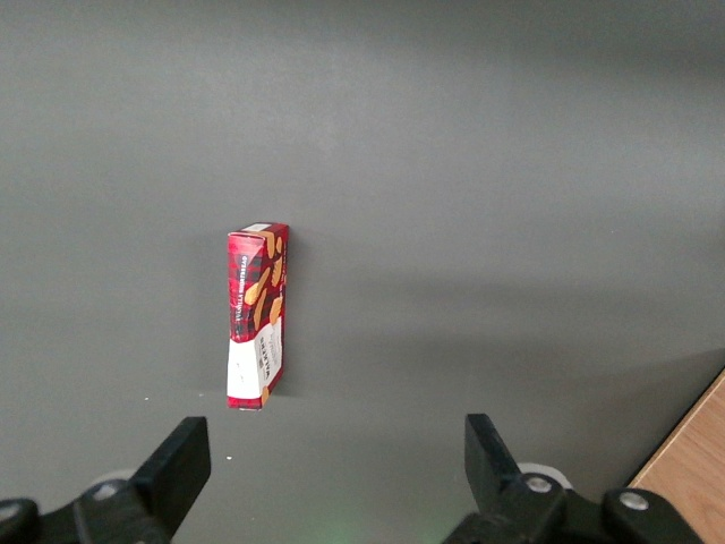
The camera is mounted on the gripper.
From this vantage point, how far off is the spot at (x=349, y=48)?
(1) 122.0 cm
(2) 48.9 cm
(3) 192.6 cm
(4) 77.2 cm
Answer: (2)
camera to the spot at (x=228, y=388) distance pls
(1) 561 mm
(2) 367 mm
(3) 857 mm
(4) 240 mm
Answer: (1)
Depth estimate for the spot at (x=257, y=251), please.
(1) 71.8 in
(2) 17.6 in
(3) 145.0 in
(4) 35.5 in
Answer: (2)
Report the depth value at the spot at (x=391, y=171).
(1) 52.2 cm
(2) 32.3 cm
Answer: (1)
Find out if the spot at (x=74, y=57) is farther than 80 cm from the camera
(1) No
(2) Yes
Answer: (1)
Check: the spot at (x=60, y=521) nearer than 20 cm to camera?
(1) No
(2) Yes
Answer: (2)
